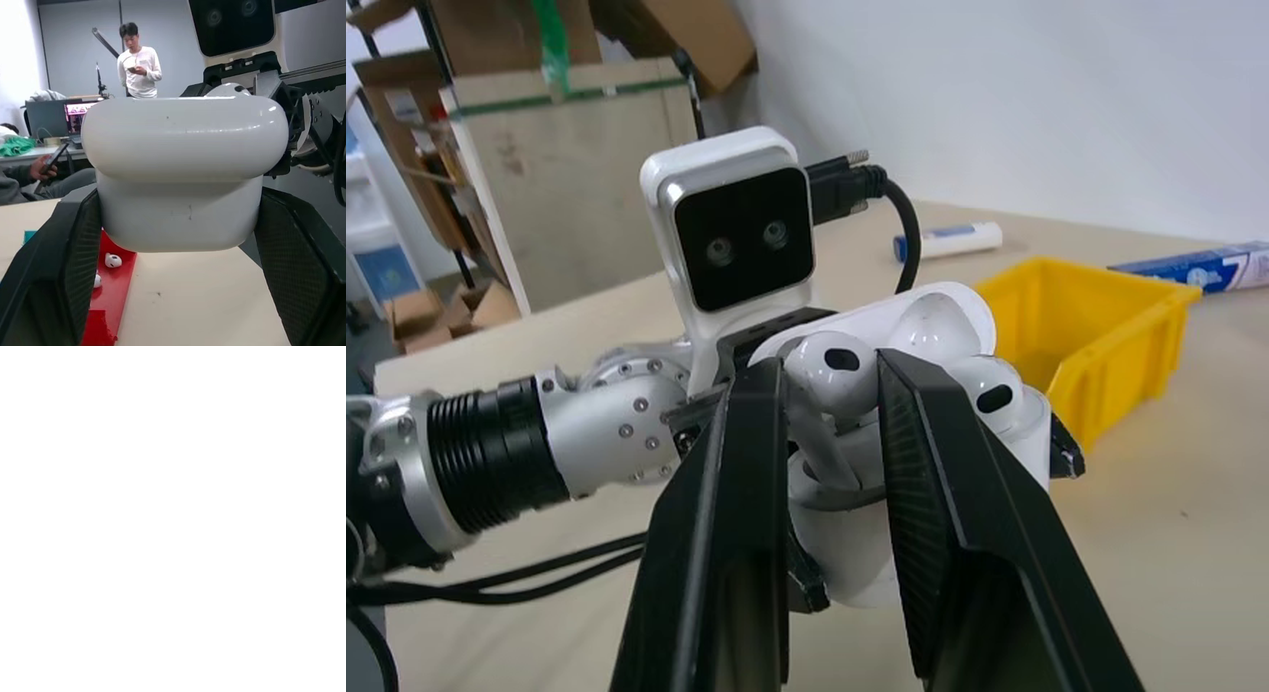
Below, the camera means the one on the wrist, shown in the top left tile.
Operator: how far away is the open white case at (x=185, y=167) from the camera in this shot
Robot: 7.4 cm.
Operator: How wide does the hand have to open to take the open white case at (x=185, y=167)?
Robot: 4.9 cm.
